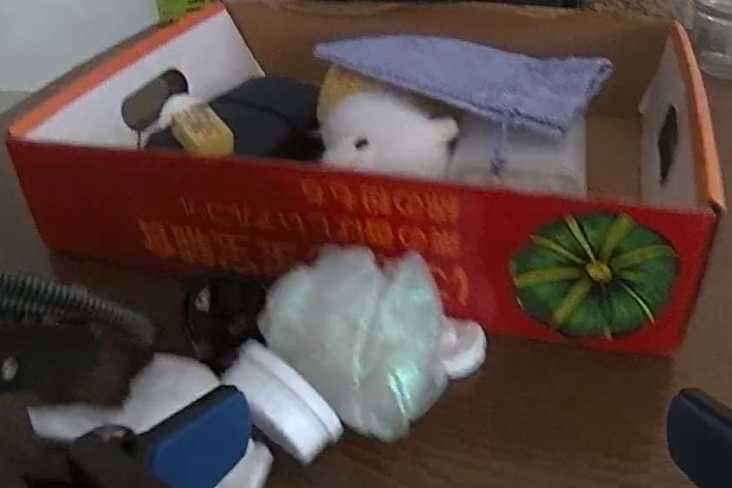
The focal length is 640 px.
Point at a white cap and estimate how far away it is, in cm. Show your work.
Location: (293, 414)
Endpoints: (236, 359), (324, 446)
Apparent span = √((324 − 236)² + (446 − 359)²) = 124 px
Actual span ≈ 3.9 cm
Distance = focal length × actual span ÷ apparent span = 640 × 3.9 ÷ 124 = 20.1 cm
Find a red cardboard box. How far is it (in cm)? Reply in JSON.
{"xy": [604, 269], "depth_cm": 22.1}
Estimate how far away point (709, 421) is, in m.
0.108
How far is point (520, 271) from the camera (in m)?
0.230
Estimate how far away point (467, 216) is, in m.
0.220
